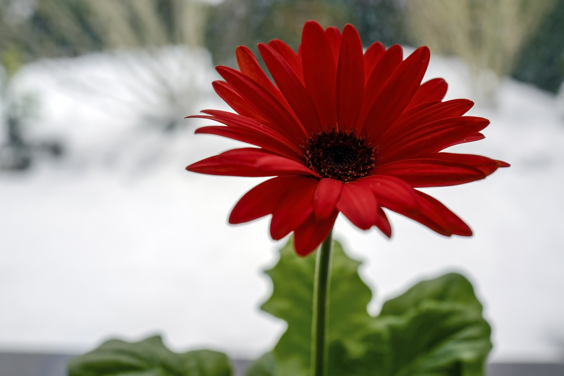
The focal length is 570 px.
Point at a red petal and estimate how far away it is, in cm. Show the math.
Location: (249, 164)
Endpoints: (188, 165), (316, 174)
Span in pixels = √((316 − 188)² + (174 − 165)²) = 128 px
Real span ≈ 3.4 cm
Depth = focal length × real span ÷ span in pixels = 570 × 3.4 ÷ 128 = 15.1 cm
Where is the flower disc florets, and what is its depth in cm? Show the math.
Location: (339, 155)
Endpoints: (305, 149), (374, 162)
Span in pixels = √((374 − 305)² + (162 − 149)²) = 70 px
Real span ≈ 2.3 cm
Depth = focal length × real span ÷ span in pixels = 570 × 2.3 ÷ 70 = 18.7 cm
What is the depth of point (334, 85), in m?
0.188
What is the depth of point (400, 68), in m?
0.174
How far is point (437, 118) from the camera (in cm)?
17.2
